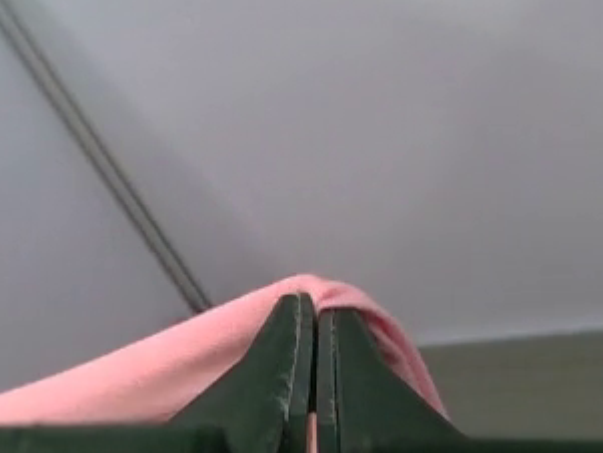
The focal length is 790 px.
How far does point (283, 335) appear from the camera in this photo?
0.118 metres

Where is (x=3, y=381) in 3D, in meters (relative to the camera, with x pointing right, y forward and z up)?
(-0.381, 1.018, -0.199)

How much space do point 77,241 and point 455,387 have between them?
56.8 cm

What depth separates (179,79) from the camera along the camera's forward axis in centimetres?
102.5

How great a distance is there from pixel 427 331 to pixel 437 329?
0.017 metres

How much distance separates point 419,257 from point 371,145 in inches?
6.86

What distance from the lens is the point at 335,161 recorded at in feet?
3.266

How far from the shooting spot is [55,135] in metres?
1.128

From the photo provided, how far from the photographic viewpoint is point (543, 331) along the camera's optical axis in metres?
0.993

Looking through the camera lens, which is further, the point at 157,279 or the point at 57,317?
the point at 157,279

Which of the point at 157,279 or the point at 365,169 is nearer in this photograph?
the point at 365,169

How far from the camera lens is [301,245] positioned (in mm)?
1117

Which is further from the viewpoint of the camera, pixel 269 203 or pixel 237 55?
pixel 269 203

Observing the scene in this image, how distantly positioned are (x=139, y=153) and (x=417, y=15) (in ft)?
1.630

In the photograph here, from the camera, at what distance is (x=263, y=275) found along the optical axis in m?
1.197

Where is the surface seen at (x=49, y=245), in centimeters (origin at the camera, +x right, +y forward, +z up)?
(-34.9, 110.0, -2.6)

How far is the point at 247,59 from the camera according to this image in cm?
95.9
